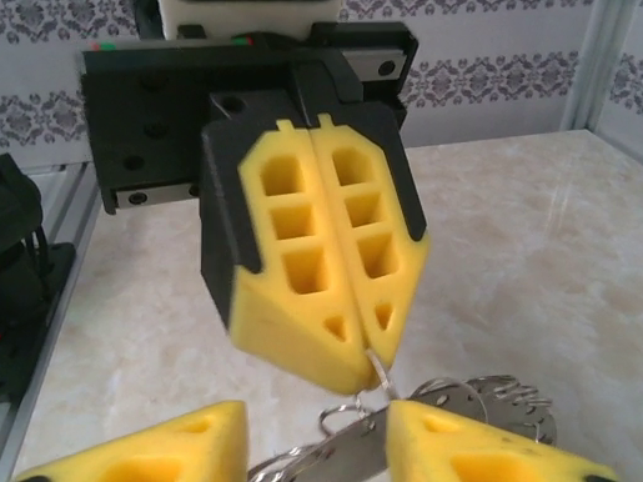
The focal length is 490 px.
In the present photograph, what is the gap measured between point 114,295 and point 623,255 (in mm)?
508

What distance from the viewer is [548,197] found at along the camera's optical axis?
0.59 metres

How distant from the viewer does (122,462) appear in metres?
0.07

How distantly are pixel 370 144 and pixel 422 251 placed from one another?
0.03m

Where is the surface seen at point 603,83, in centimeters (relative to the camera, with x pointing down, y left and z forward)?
(-24.3, -43.4, 75.2)

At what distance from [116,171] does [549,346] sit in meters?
0.38

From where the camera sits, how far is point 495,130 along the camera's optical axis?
79.8 cm

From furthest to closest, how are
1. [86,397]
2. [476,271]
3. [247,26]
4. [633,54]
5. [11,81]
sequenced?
[633,54] > [11,81] > [476,271] > [86,397] > [247,26]

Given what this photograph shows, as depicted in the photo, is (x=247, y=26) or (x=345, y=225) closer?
(x=345, y=225)

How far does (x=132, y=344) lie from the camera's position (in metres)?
0.41

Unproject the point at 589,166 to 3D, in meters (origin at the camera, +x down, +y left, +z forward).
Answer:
(-0.099, -0.359, 0.656)

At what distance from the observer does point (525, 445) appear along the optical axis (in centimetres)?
7.2

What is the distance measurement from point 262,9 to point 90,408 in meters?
0.33

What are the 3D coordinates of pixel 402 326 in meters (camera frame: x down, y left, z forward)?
(0.020, -0.019, 0.116)

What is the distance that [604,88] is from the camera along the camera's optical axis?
29.69 inches

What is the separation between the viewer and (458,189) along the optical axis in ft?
2.02

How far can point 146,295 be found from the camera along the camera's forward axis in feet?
1.52

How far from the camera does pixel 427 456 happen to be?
70 mm

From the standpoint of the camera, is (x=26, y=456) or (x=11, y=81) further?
(x=11, y=81)

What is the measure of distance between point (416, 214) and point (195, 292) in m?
0.37

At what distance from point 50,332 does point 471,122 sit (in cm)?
65.2

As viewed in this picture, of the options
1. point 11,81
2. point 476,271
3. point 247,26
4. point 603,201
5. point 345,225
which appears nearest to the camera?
point 345,225

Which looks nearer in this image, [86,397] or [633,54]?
[86,397]
